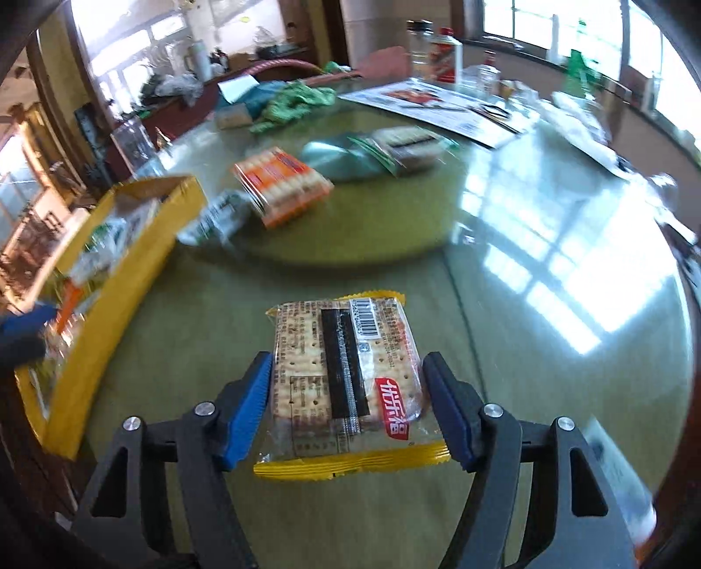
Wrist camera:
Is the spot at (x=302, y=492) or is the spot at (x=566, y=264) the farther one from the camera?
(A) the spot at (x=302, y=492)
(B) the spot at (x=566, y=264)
(B) the spot at (x=566, y=264)

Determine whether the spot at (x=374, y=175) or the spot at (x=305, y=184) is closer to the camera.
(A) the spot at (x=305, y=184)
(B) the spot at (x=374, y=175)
(A) the spot at (x=305, y=184)

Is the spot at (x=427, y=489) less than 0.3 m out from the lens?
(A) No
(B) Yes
(B) Yes

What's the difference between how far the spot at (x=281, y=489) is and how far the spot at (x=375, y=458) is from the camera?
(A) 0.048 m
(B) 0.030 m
(A) 0.048 m

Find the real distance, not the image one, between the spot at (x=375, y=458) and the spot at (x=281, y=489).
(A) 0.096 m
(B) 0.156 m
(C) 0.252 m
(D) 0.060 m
(A) 0.096 m

